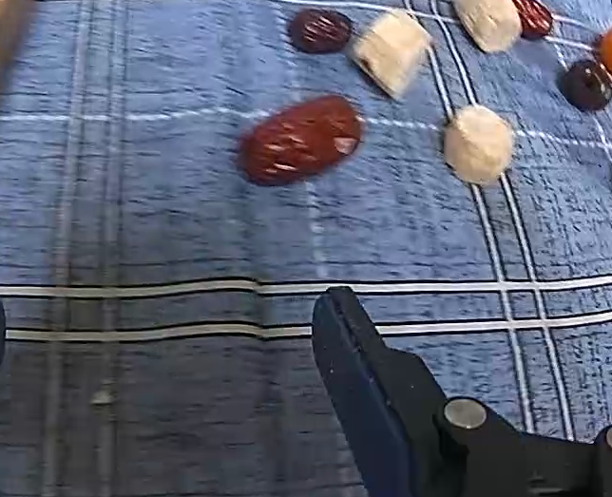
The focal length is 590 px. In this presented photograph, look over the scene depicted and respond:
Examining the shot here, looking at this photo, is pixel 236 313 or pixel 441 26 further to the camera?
pixel 441 26

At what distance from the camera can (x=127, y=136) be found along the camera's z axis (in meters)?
0.201

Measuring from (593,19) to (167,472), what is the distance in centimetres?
33.0

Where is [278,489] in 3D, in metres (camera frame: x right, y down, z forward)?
(-0.004, 0.070, 0.159)

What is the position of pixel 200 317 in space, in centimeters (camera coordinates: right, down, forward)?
(-3.1, 2.1, 17.6)

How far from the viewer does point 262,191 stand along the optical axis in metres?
0.203

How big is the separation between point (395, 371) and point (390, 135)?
0.488 feet

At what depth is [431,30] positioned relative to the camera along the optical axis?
0.869ft

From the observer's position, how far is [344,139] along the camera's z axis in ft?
0.652

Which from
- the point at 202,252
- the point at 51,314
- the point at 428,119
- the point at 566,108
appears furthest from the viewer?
the point at 566,108

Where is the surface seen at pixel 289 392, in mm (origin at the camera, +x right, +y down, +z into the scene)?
(-4, 44, 174)

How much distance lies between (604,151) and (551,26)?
0.234ft

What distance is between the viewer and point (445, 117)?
24.0 cm

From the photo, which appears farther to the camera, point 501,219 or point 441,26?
point 441,26

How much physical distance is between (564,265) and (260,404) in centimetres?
13.2

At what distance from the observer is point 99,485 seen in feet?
0.483

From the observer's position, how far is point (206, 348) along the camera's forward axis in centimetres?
17.2

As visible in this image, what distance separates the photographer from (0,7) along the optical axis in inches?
6.65

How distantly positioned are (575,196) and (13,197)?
22.3 cm

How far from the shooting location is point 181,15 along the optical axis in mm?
232

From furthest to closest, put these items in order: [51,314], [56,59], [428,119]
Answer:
[428,119] → [56,59] → [51,314]

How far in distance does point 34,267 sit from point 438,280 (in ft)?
0.445
